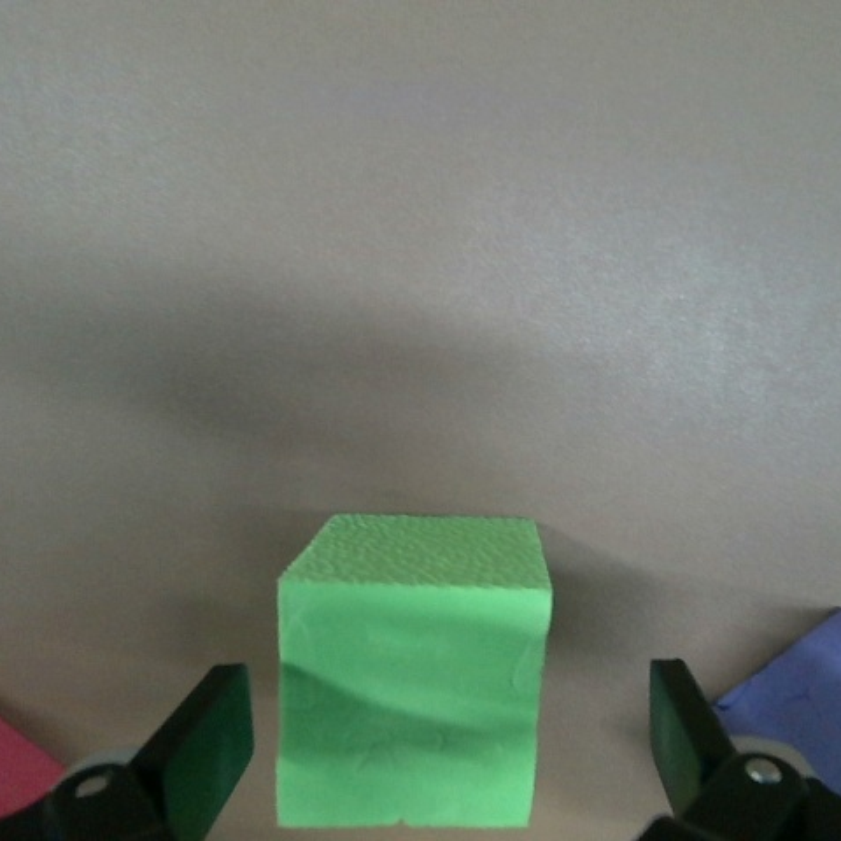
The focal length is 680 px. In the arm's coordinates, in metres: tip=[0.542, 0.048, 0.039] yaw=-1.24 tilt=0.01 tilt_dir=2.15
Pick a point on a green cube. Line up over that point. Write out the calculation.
Green cube: pixel (414, 692)
Going straight down, the gripper lands at: (451, 670)
Error right in the image ≈ -0.007 m
Error up in the image ≈ 0.004 m
Image right, in the arm's axes = (cos(yaw), sin(yaw)) = (cos(-1.24), sin(-1.24)) = (0.325, -0.946)
Image up, in the arm's axes = (-sin(yaw), cos(yaw)) = (0.946, 0.325)
Move = error right * image right + error up * image up = -0.007 * (0.325, -0.946) + 0.004 * (0.946, 0.325) = (0.002, 0.008) m
Target = tip + move = (0.542, 0.048) + (0.002, 0.008) = (0.544, 0.056) m
Distance to move = sqrt(0.002^2 + 0.008^2) = 0.008 m
Lined up to begin with (within 0.02 m)? 0.008 < 0.02, so yes
